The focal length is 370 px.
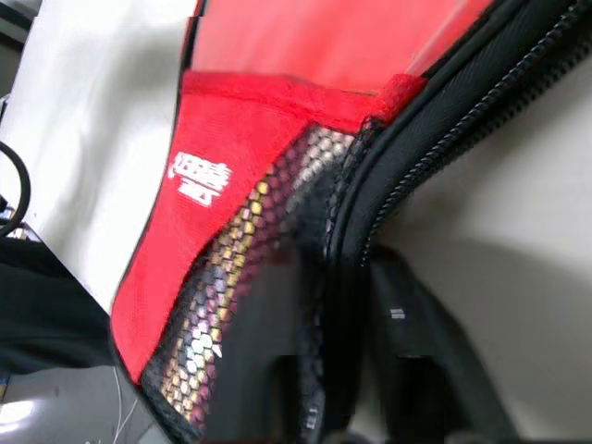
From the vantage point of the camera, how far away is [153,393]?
0.118m

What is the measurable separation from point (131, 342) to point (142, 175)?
0.128m

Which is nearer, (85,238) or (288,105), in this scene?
(288,105)

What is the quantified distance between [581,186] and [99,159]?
0.294 m

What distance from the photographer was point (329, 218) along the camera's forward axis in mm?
86

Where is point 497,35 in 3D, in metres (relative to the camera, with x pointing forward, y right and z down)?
(0.069, 0.040, -0.037)

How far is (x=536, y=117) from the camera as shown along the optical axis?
0.090m

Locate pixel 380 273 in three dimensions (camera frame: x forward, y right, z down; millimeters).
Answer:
(75, 18, 10)

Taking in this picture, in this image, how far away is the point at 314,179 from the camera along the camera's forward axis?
0.303 feet

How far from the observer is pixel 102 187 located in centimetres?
26.5

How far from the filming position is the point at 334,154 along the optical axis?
89 millimetres

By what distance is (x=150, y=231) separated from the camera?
0.144 meters

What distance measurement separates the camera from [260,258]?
97mm

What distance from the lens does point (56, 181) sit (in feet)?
1.070

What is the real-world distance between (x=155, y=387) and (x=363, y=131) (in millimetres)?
103

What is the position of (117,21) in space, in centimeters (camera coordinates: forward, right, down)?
(30.6, -15.2, -17.4)

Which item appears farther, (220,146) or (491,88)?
(220,146)

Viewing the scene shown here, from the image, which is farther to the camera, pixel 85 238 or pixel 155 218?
pixel 85 238

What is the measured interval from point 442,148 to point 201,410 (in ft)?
0.307

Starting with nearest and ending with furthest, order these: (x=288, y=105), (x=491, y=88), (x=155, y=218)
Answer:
1. (x=491, y=88)
2. (x=288, y=105)
3. (x=155, y=218)

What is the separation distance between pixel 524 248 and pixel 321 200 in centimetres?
5.2

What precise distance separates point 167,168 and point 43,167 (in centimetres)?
30.2

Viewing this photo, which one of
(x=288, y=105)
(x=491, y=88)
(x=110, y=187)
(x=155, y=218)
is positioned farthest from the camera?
(x=110, y=187)
